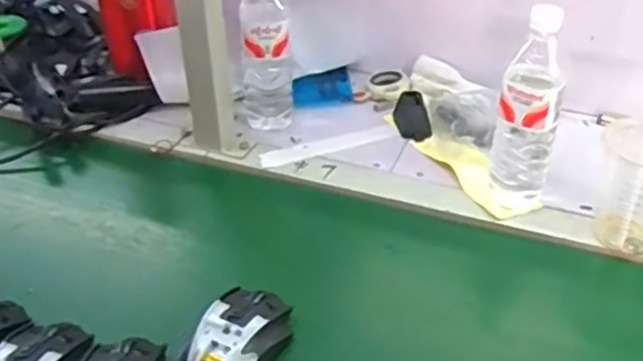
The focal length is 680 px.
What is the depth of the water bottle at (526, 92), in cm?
73.1
